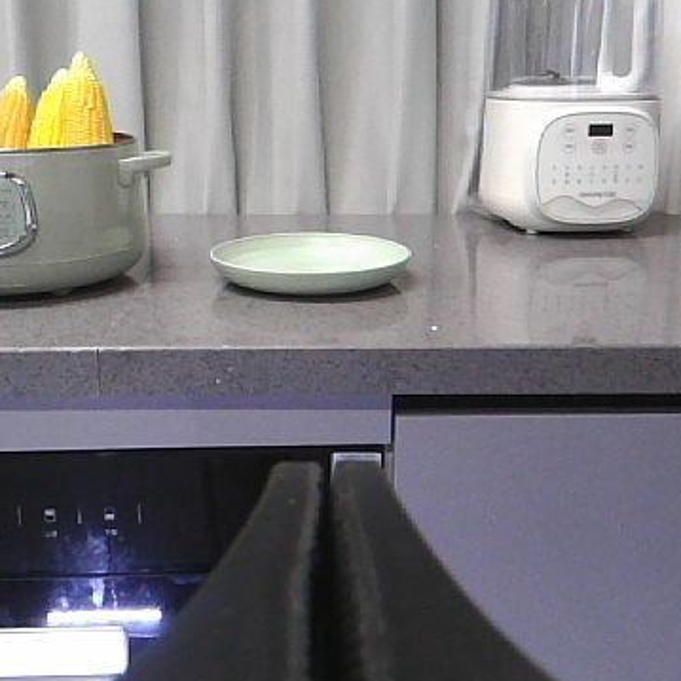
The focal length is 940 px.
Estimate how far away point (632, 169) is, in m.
1.12
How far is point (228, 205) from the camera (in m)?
1.31
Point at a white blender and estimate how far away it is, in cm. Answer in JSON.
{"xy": [571, 103], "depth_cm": 110.6}
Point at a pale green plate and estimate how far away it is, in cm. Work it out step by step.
Pixel: (285, 274)
Endpoints: (213, 263), (406, 263)
Size in pixels = 406 − 213 = 193 px
True size ≈ 17.8 cm
Depth = focal length × true size ÷ size in pixels = 940 × 17.8 ÷ 193 = 86.7 cm
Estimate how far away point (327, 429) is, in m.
0.74
